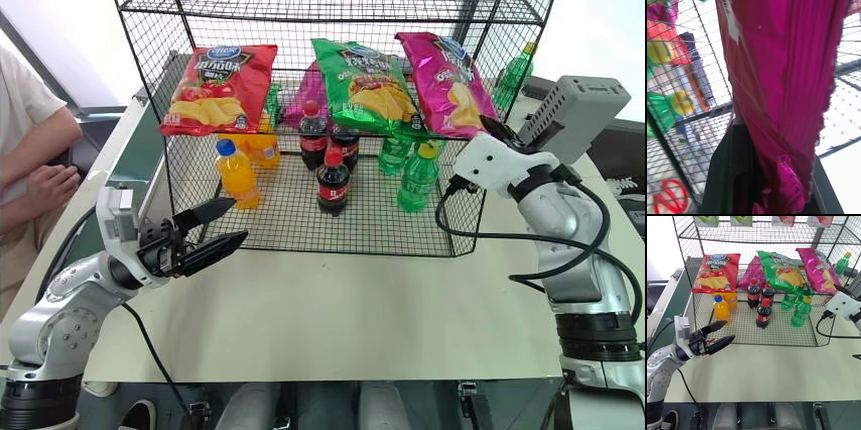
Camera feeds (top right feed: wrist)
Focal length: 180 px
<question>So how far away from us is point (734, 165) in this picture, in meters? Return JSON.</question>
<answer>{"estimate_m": 0.06}</answer>
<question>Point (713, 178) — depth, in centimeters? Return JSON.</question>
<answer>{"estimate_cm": 6}</answer>
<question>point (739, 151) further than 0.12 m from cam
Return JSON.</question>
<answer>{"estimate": false}</answer>
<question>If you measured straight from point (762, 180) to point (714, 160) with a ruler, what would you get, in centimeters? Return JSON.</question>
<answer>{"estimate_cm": 2}</answer>
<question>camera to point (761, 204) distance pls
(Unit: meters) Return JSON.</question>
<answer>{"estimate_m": 0.07}</answer>
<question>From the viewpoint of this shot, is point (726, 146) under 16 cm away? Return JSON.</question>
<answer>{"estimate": true}</answer>
